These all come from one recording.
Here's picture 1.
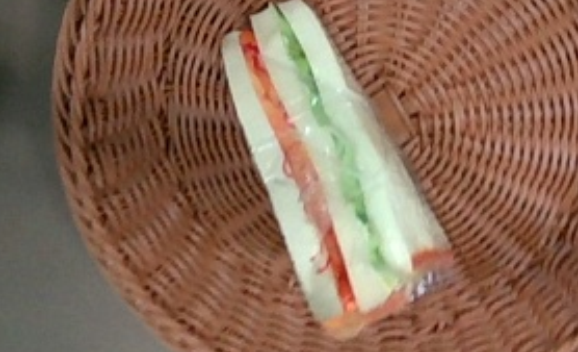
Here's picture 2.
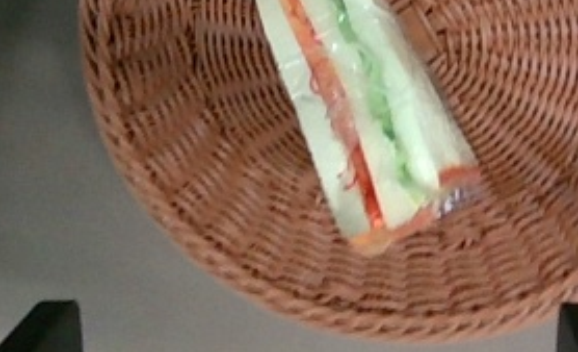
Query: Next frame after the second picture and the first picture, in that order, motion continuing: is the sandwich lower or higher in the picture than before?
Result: lower
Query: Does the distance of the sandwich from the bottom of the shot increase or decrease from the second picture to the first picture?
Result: decrease
